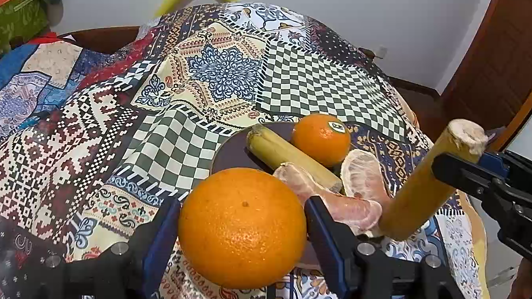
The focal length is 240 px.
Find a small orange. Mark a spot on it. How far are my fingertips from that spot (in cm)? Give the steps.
Where the fingertips would meet: pixel (243, 202), depth ≈ 13.1 cm
Small orange: pixel (321, 136), depth ≈ 23.9 cm
Ahead = object depth - fingertip depth = 23.9 - 13.1 = 10.8 cm
Right of the fingertips ≈ 7.9 cm
Down from the fingertips ≈ -3.7 cm
Straight-line distance = √(ahead² + right² + down²) = √(10.8² + 7.9² + (-3.7)²) = 13.9 cm
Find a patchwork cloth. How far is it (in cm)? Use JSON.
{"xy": [72, 182], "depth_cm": 18.7}
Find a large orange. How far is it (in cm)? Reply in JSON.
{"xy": [242, 234], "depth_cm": 9.2}
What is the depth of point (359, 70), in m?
0.469
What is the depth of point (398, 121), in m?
0.365
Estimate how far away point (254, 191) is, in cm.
10.4
